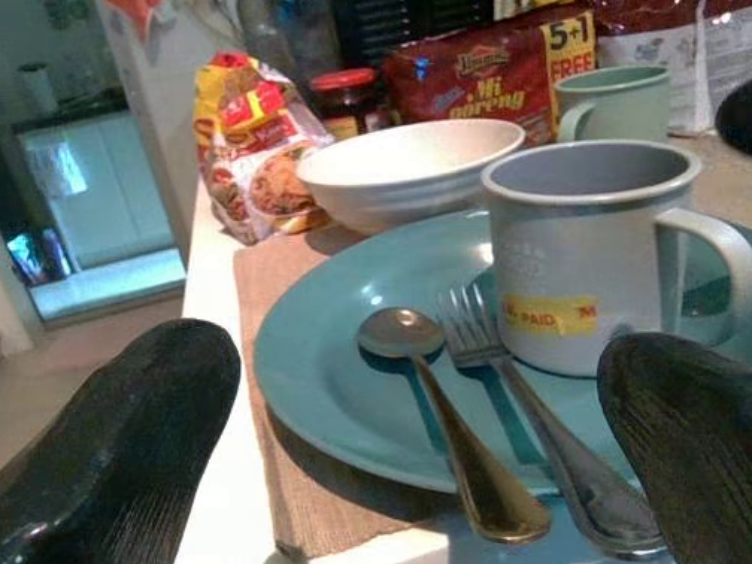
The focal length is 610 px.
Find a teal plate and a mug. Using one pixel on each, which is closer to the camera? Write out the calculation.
Teal plate: at (349, 403), depth ≈ 24.7 cm
Mug: at (591, 217), depth ≈ 21.6 cm
Compare the depths: 21.6 < 24.7
Closer: mug
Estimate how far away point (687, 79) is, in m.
0.527
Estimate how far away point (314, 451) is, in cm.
24.1
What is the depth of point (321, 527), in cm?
20.7
